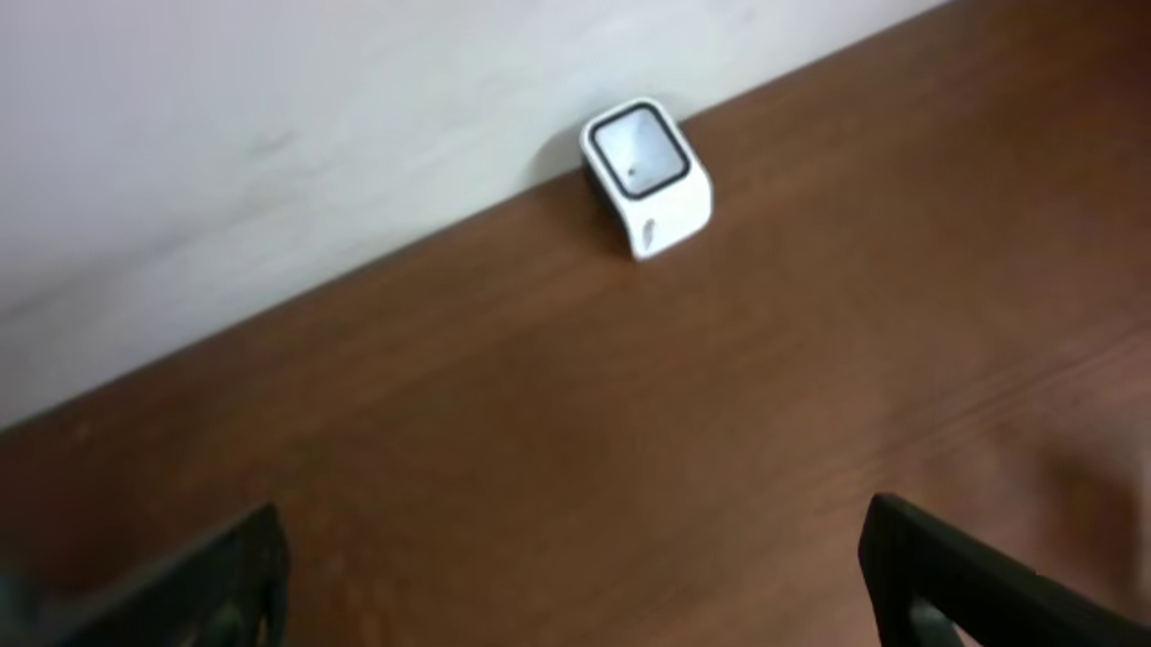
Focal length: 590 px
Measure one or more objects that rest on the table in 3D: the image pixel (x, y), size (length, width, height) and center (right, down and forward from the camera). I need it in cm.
white pencil sharpener: [637, 157]; [11.4, 9.3, 9.0]; [6.5, -13.2, 56.0] cm

